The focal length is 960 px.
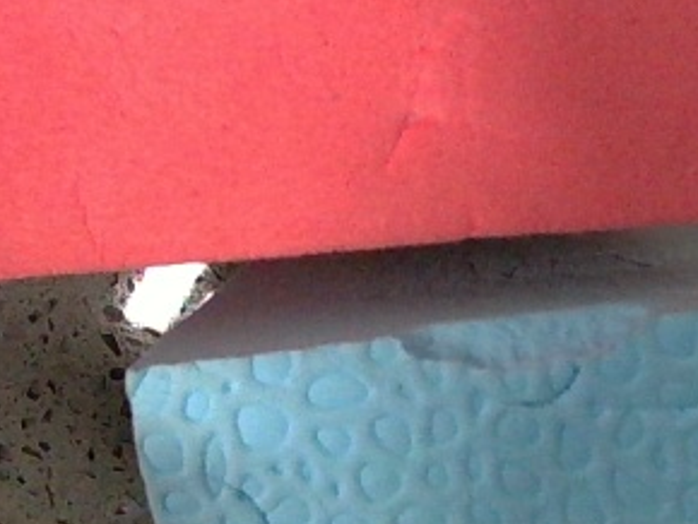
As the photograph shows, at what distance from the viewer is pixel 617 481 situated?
62mm

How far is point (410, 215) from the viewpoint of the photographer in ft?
0.198

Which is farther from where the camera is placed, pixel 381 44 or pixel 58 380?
pixel 58 380

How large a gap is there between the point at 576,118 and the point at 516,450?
0.072 ft

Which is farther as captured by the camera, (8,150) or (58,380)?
(58,380)

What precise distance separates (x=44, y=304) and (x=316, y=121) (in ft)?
0.255

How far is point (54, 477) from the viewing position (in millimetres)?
131

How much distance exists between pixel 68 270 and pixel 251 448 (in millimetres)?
16

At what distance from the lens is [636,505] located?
62 millimetres

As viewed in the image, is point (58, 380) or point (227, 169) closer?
point (227, 169)

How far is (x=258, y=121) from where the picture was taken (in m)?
0.060

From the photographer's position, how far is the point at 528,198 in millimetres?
60

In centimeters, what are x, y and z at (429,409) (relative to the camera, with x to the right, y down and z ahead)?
(0.5, 1.0, 6.3)

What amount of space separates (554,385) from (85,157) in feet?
0.108

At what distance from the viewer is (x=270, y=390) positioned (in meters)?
0.064

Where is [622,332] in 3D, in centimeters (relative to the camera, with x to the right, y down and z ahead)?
(1.8, 0.5, 6.0)

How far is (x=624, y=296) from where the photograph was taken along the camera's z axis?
0.208 feet

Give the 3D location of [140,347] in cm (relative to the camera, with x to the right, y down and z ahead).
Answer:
(-2.7, 1.1, 12.7)

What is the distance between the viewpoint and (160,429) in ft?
0.214

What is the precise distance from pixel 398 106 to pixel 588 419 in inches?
0.92
